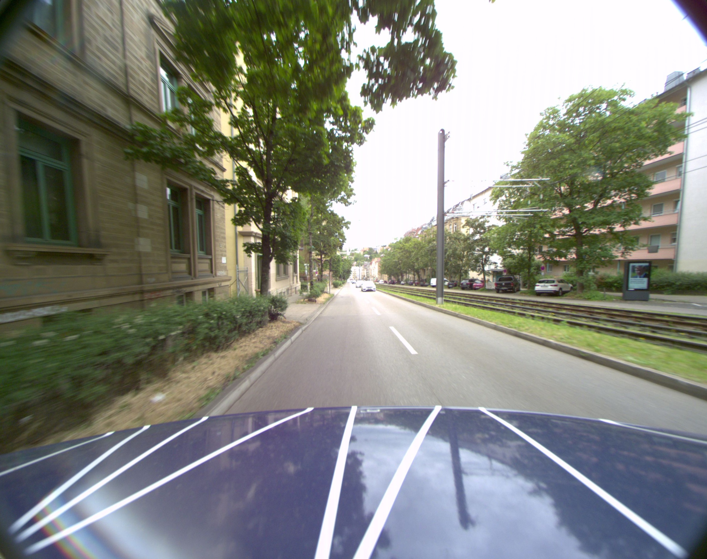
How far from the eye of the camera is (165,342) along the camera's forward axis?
3.08 metres

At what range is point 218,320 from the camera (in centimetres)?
430

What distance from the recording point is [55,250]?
187 inches

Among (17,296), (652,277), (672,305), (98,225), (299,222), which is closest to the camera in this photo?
(17,296)

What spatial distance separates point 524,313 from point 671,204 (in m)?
23.6

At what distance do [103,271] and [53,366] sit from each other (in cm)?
477

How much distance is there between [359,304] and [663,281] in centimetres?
2323

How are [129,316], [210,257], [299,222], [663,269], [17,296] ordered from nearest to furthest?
[17,296]
[129,316]
[299,222]
[210,257]
[663,269]

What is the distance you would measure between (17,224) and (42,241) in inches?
19.6

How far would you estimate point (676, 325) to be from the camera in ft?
27.0

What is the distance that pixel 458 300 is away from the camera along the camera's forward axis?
17090 mm

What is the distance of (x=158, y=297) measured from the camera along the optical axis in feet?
22.3

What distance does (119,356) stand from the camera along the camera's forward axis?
2460 millimetres

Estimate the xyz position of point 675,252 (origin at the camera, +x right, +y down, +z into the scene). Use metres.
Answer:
(25.73, -2.41, 19.95)

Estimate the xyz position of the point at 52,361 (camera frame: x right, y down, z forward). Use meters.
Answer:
(-2.51, 0.66, 2.07)

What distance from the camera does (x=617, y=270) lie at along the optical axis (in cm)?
2574

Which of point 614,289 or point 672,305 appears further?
point 614,289

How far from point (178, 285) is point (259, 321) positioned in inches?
136

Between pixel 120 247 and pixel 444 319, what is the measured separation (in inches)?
406

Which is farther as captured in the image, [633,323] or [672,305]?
[672,305]

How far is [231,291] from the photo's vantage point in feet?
44.3

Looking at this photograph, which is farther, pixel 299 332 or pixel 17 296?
pixel 299 332

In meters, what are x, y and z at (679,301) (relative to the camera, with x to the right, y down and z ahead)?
(20.98, 1.23, 16.03)
